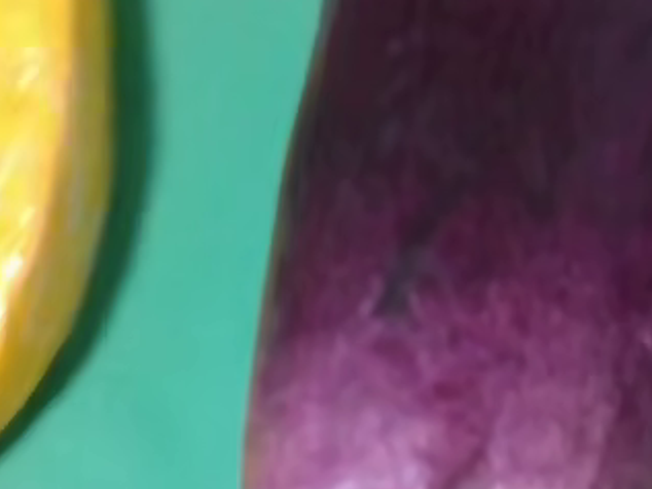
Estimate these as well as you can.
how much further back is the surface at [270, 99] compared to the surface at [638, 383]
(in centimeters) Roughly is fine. Looks like 24 centimeters.
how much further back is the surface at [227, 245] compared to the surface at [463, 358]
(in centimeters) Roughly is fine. Looks like 23 centimeters.
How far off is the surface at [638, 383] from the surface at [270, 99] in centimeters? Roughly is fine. About 25 centimeters, straight-line.
